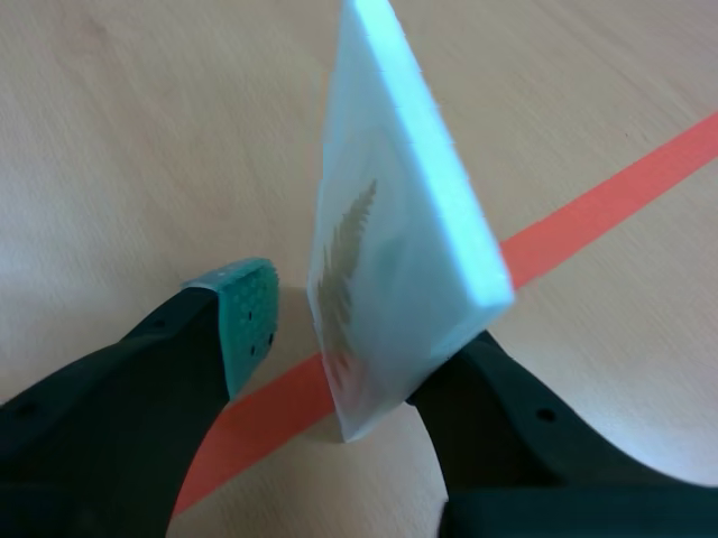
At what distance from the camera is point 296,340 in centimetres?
15.9

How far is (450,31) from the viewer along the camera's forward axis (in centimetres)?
25.1

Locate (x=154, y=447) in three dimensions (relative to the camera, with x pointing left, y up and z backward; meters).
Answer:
(0.038, -0.032, -0.077)

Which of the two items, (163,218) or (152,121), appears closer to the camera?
(163,218)

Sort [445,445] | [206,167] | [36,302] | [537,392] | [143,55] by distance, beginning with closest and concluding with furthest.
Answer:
1. [537,392]
2. [445,445]
3. [36,302]
4. [206,167]
5. [143,55]

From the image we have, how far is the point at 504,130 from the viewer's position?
0.718 ft

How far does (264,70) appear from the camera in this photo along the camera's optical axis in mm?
223

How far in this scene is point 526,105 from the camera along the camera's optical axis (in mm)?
229

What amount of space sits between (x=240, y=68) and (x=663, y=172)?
0.22 meters

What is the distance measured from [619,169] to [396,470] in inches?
6.98

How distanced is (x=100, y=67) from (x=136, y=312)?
136 millimetres

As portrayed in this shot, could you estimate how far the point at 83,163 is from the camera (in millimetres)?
186

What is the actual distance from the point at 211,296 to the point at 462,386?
5.5 centimetres

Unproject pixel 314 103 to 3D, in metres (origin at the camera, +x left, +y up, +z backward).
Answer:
(0.025, 0.080, -0.215)

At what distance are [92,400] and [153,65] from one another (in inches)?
8.17

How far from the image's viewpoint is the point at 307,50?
0.764 ft

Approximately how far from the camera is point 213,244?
0.17 meters

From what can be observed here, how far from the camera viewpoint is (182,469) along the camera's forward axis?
0.09m

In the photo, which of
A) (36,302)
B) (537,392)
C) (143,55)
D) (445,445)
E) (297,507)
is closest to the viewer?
(537,392)

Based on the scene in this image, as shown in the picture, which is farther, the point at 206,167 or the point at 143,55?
the point at 143,55

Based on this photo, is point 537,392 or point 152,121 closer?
point 537,392

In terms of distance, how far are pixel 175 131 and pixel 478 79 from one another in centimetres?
15.7

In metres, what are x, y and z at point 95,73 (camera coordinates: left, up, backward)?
(0.132, 0.094, -0.211)
